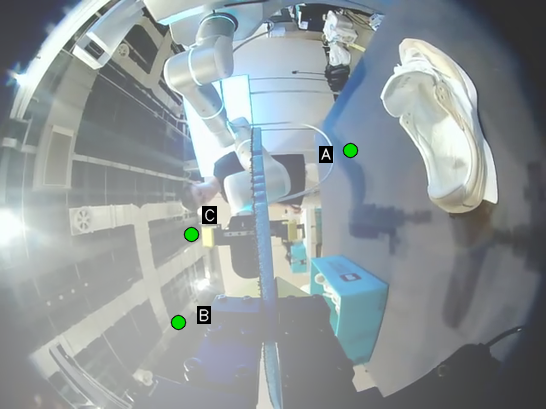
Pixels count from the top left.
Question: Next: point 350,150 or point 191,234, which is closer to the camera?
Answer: point 350,150

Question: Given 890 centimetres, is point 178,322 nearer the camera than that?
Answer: yep

